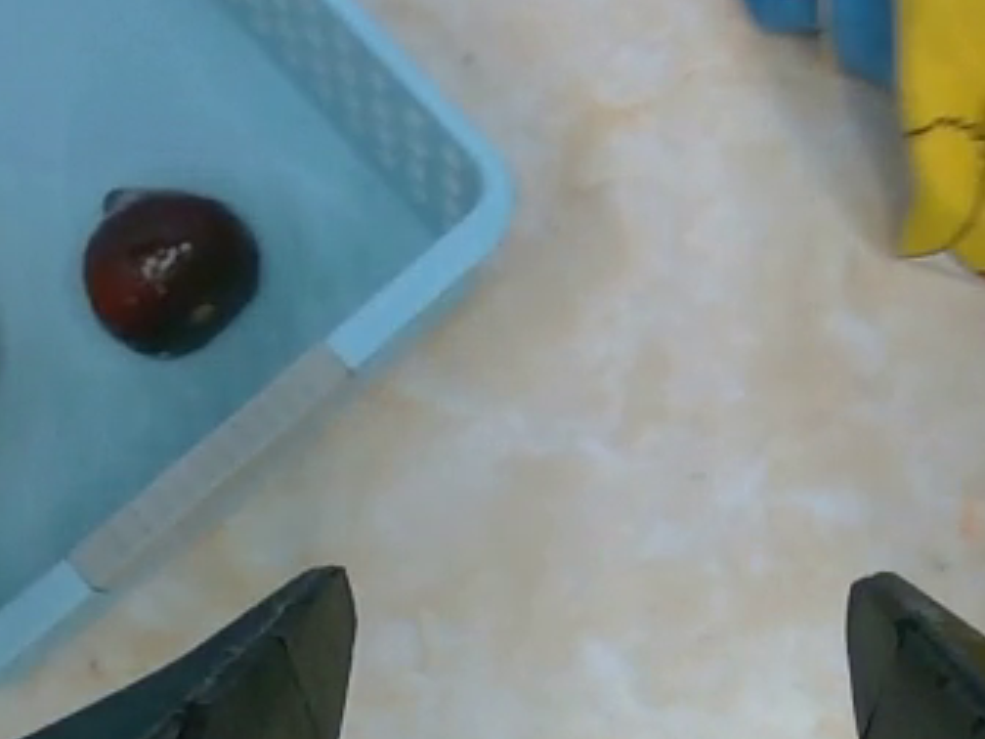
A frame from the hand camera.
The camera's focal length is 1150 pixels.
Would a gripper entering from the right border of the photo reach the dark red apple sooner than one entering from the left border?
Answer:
No.
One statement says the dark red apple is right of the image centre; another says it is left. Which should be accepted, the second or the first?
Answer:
The second.
